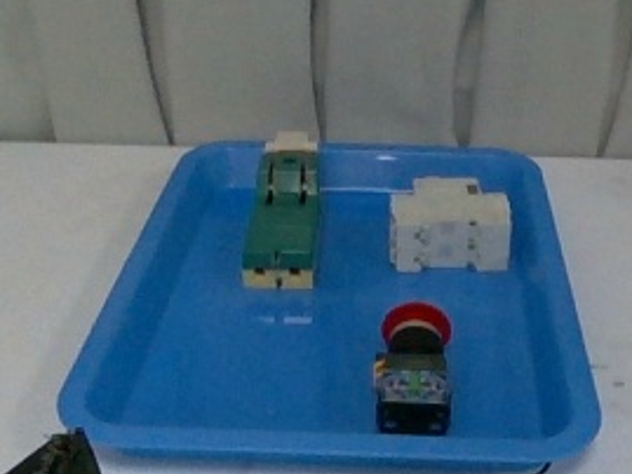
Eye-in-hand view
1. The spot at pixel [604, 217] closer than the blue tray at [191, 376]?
No
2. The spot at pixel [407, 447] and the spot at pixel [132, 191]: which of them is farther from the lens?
The spot at pixel [132, 191]
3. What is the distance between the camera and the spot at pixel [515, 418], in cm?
49 centimeters
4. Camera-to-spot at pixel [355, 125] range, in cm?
74 centimeters
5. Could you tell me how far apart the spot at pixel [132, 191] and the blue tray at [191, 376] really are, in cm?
23 centimeters
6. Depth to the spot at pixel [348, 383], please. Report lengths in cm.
52 centimeters
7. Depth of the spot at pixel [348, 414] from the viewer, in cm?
49 centimeters
